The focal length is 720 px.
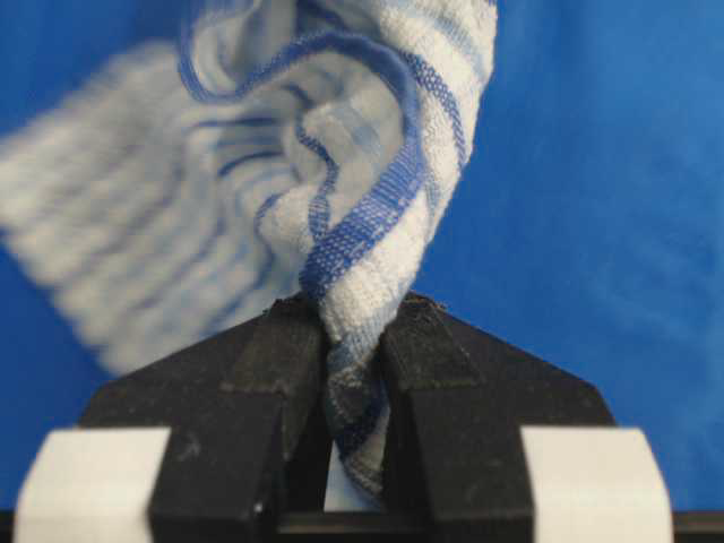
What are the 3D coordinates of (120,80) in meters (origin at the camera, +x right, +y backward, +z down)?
(-0.091, -0.285, -0.074)

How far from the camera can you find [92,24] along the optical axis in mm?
290

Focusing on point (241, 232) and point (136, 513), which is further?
point (241, 232)

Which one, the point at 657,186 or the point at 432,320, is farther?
the point at 657,186

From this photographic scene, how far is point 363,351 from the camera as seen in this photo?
11.4 centimetres

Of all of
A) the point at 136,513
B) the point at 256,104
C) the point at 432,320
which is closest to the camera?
the point at 136,513

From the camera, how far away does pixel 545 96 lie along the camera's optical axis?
273 millimetres

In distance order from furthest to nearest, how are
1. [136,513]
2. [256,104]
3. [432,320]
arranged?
[256,104] → [432,320] → [136,513]

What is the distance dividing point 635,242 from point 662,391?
54 mm

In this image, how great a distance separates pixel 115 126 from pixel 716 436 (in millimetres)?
249

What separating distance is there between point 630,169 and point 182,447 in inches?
8.96

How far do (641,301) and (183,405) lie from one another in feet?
0.687

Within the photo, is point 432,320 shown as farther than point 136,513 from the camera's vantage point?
Yes

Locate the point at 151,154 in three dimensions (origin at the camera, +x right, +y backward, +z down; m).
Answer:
(-0.077, -0.278, -0.043)

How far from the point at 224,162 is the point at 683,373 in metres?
0.180

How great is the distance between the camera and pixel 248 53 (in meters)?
0.264

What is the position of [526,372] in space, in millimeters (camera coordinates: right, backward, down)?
(24, -97, 14)

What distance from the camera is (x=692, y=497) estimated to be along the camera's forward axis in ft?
0.799

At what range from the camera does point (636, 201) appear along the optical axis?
0.265 metres

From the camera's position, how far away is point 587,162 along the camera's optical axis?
10.55 inches

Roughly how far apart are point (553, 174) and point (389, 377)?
18.3 centimetres

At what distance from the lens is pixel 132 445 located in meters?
0.080

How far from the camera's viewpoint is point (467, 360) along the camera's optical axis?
10.3 cm
